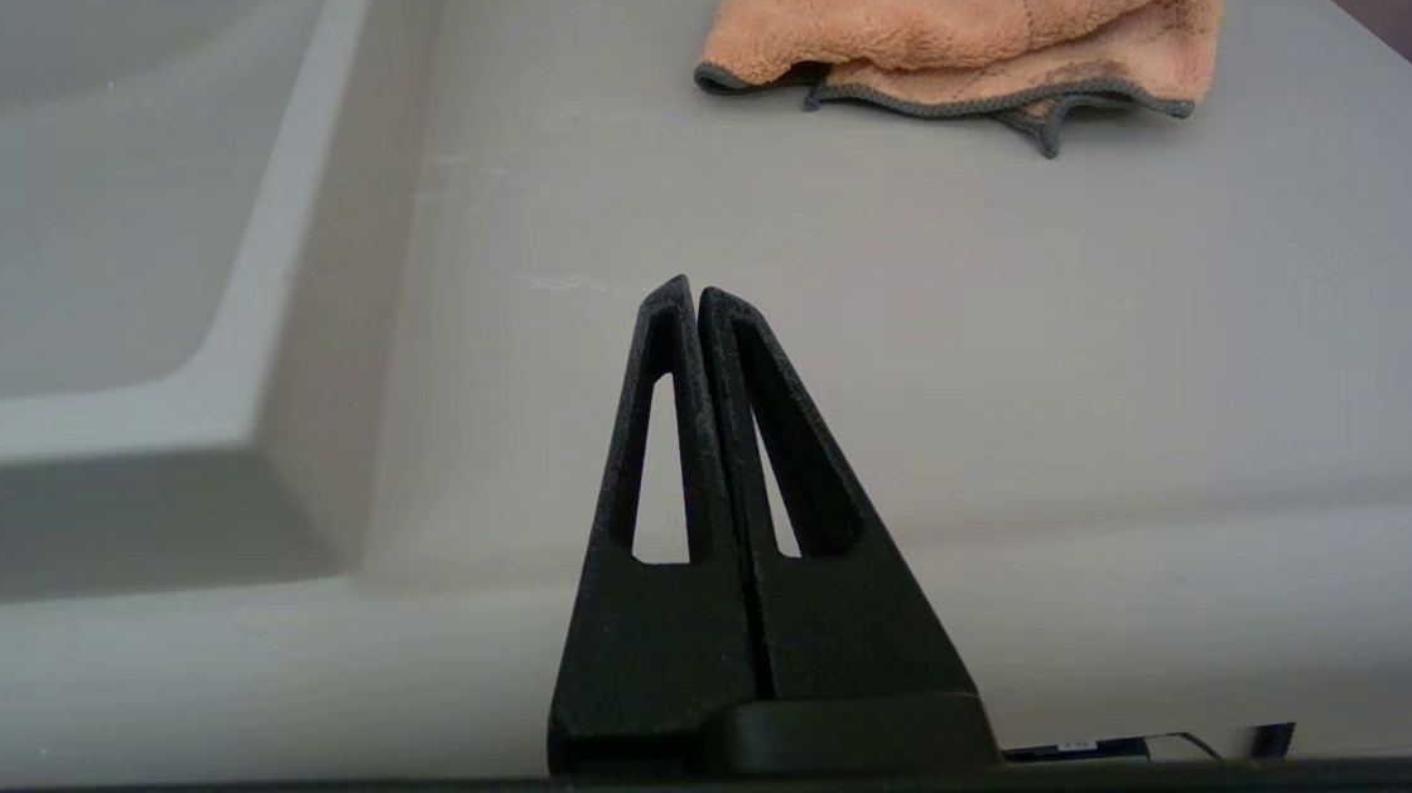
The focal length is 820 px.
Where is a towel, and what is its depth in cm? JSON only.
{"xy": [1013, 3], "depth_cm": 27.7}
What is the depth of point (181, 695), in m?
0.18
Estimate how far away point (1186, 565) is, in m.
0.19
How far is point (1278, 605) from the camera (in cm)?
18.4
